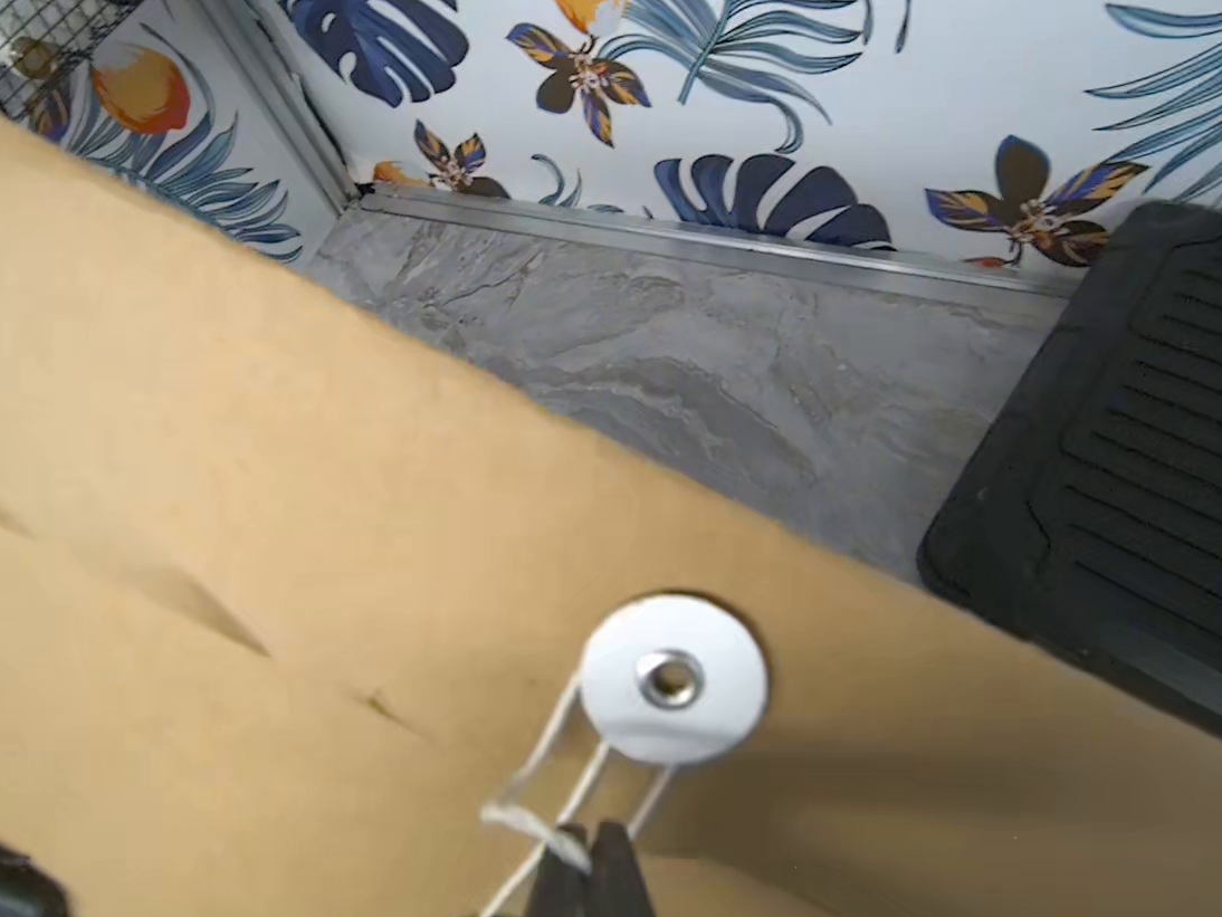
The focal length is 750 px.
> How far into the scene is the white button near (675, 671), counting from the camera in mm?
It's roughly 99 mm from the lens.
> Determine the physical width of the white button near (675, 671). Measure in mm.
24 mm, roughly.
